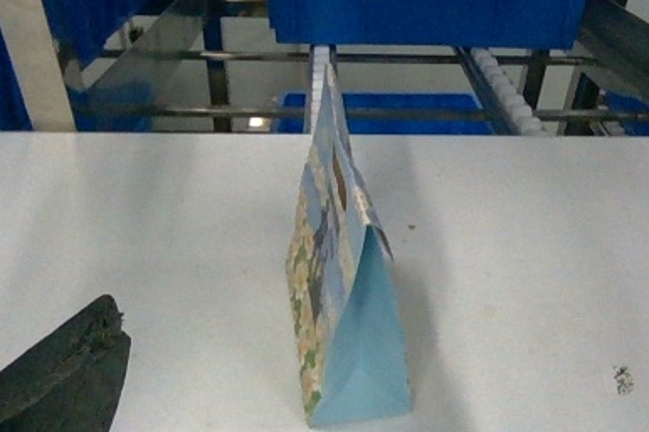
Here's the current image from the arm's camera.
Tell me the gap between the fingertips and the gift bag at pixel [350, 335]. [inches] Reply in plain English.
I'd put it at 8.6 inches.
